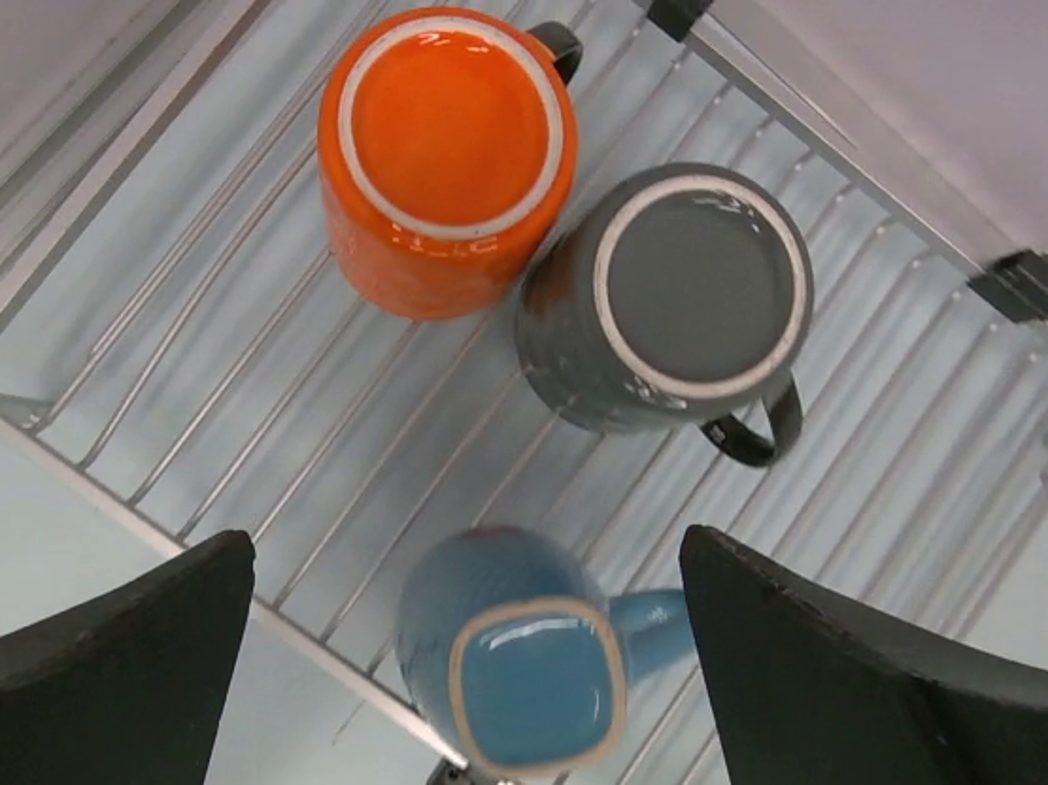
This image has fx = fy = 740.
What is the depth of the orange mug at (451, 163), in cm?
23.4
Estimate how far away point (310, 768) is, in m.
0.343
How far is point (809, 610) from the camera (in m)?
0.096
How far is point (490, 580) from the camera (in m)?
0.227
